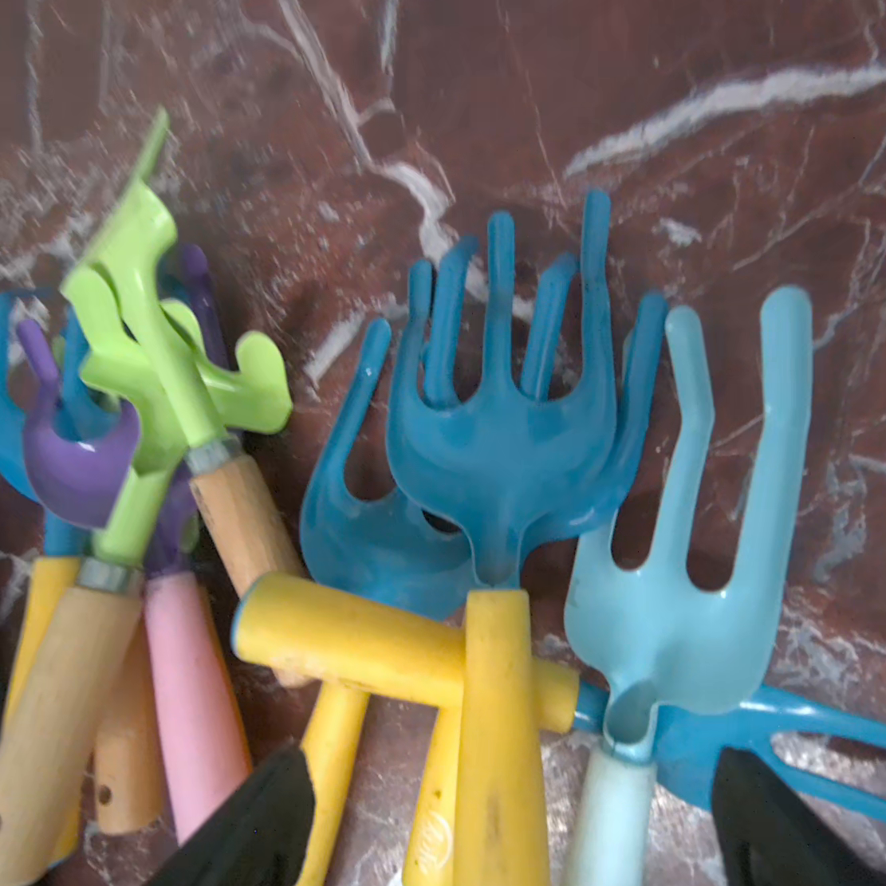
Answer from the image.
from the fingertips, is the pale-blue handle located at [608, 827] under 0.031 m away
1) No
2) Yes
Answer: 1
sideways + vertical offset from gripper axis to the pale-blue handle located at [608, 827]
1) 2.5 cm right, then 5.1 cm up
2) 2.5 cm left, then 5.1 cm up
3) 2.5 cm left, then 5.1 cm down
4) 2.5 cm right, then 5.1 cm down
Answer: 4
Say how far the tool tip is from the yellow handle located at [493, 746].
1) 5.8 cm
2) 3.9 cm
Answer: 2
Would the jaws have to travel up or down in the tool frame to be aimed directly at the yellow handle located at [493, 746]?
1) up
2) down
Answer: 2
